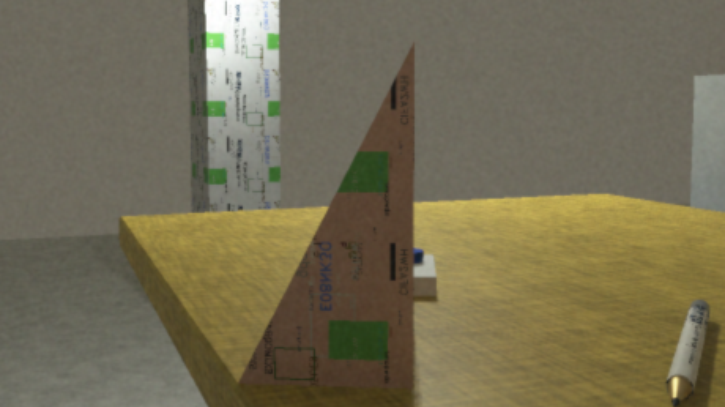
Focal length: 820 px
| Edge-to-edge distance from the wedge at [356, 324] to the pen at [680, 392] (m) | 0.09 |
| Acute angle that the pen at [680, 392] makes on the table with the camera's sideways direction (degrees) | 65 |
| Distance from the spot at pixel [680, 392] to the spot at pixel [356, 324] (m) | 0.12 |
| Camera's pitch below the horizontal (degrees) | 7 |
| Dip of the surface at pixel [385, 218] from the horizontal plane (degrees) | 90 |
